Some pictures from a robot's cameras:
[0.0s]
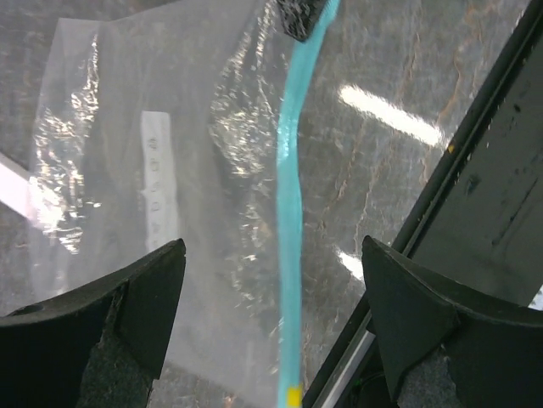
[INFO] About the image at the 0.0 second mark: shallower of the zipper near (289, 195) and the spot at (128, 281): spot at (128, 281)
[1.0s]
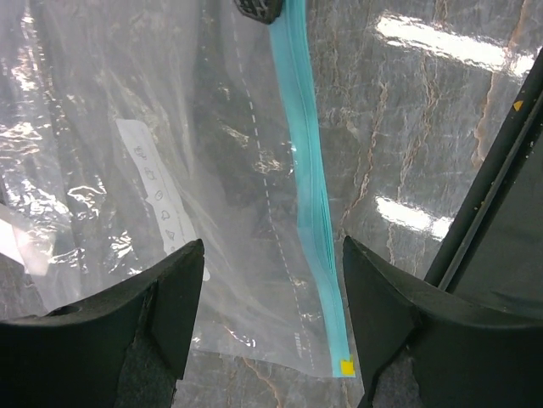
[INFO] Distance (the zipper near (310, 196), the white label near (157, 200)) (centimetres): 11.8
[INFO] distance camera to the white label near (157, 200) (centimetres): 25.7
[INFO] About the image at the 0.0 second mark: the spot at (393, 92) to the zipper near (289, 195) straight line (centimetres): 12.7
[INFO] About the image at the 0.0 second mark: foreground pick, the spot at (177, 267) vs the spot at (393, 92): spot at (177, 267)
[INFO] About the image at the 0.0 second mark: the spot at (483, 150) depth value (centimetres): 28.7
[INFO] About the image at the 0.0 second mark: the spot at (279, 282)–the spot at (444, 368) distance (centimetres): 23.8
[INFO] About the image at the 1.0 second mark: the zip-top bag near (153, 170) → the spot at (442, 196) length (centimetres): 20.6
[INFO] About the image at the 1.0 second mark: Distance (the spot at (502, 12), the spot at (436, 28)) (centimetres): 3.4
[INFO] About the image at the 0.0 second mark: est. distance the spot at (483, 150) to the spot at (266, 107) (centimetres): 19.4
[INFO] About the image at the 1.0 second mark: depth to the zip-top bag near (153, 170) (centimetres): 25.1
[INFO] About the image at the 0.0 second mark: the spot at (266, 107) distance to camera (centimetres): 29.2
